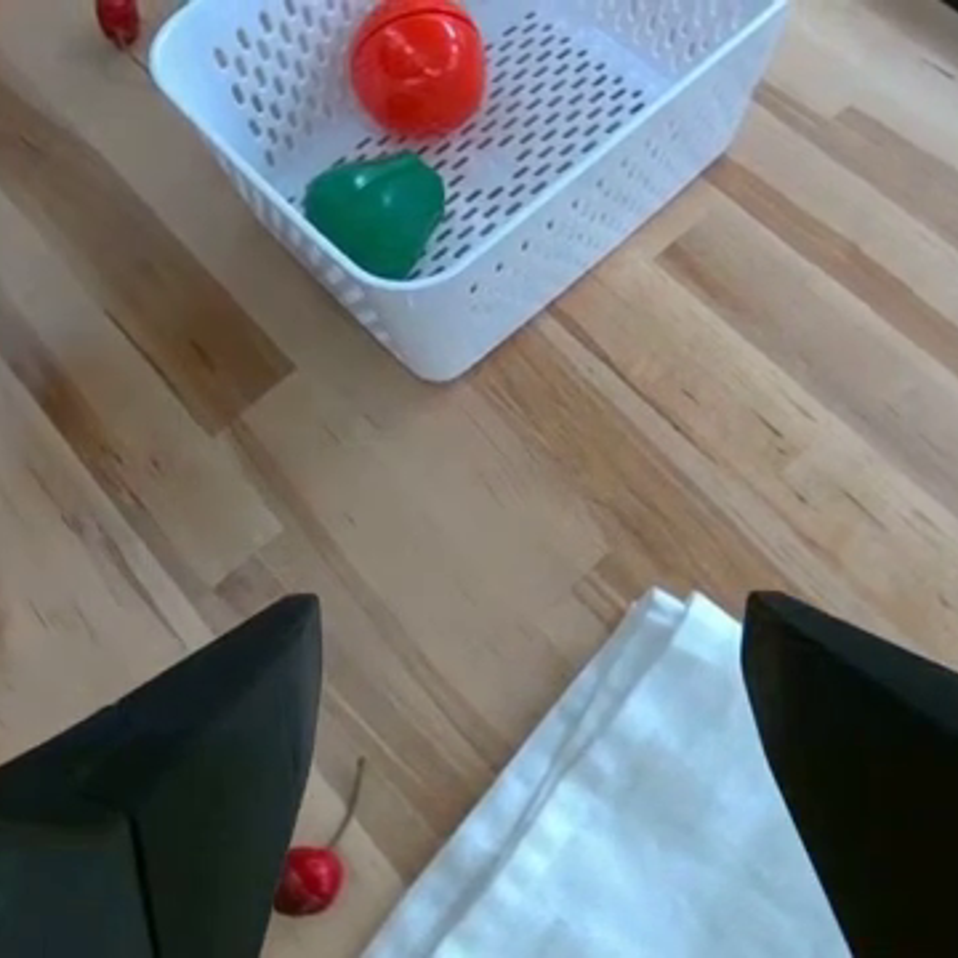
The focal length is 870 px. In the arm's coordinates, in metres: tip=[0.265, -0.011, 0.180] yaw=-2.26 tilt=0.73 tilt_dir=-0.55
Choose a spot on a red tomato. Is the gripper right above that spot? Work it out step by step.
Red tomato: at (416, 62)
Where the gripper would land: (566, 738)
Gap right in the picture ≈ -0.046 m
Gap up in the picture ≈ 0.247 m
Picture right, in the arm's axes = (cos(yaw), sin(yaw)) = (cos(-2.26), sin(-2.26)) = (-0.636, -0.772)
Picture up, in the arm's axes = (-sin(yaw), cos(yaw)) = (0.772, -0.636)
Move = gap right × picture right + gap up × picture up = -0.046 × (-0.636, -0.772) + 0.247 × (0.772, -0.636) = (0.220, -0.122) m
New position = tip + move = (0.265, -0.011) + (0.220, -0.122) = (0.485, -0.133) m
Distance to move = √(0.220² + (-0.122)²) = 0.252 m
Lined up (within 0.02 m)? 0.252 ≥ 0.02, so no
